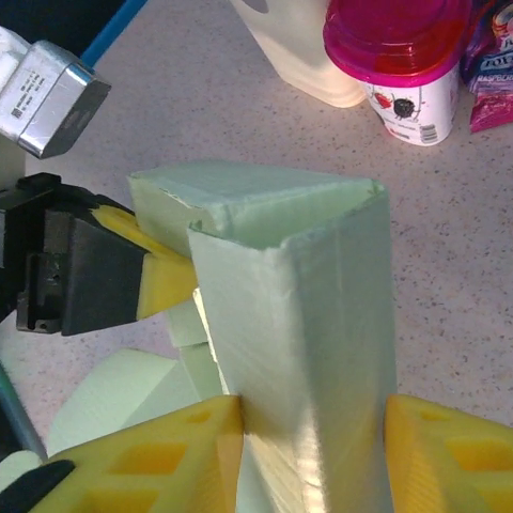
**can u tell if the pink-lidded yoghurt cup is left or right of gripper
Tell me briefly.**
Should be right.

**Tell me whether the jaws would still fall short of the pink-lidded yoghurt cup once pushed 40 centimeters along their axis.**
No.

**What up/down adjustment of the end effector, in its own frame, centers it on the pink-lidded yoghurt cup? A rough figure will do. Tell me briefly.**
Approximately 8 centimeters up.

